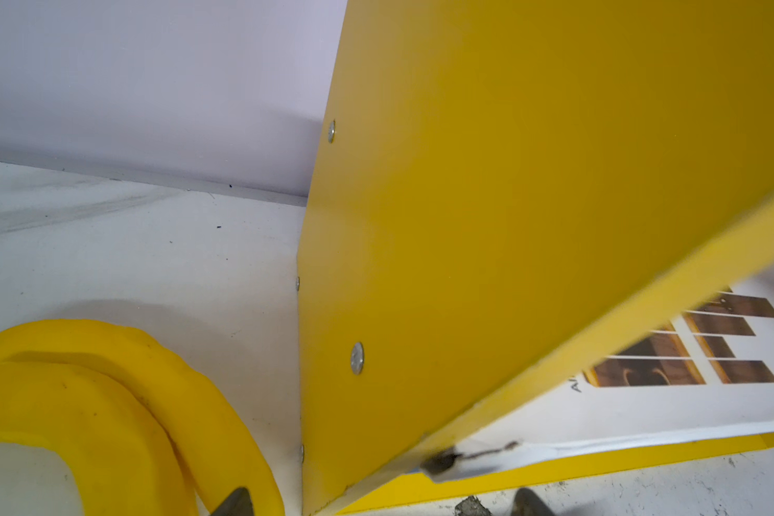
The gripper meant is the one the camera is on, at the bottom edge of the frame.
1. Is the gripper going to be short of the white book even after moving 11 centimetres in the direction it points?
No.
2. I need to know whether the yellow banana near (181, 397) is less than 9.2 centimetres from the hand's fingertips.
No.
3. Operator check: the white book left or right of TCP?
Right.
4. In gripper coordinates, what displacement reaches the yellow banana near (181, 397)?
Left by 10.3 centimetres; down by 2.9 centimetres; forward by 7.7 centimetres.
